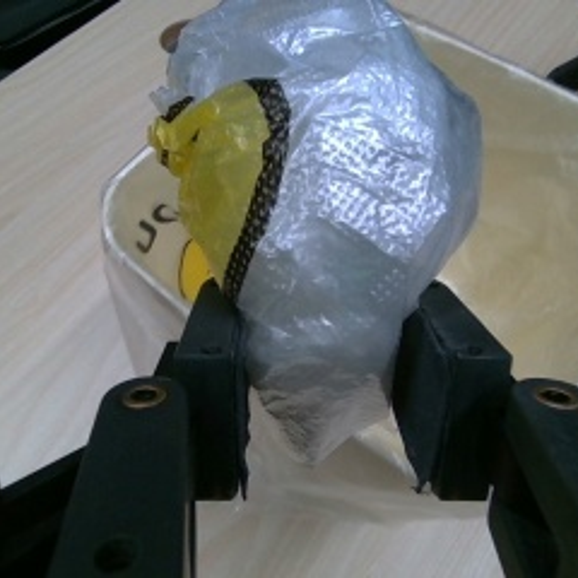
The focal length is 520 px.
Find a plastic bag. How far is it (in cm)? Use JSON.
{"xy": [314, 136], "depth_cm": 8.2}
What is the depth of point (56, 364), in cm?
29.6
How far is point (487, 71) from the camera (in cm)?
21.0
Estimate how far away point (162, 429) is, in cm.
6.5
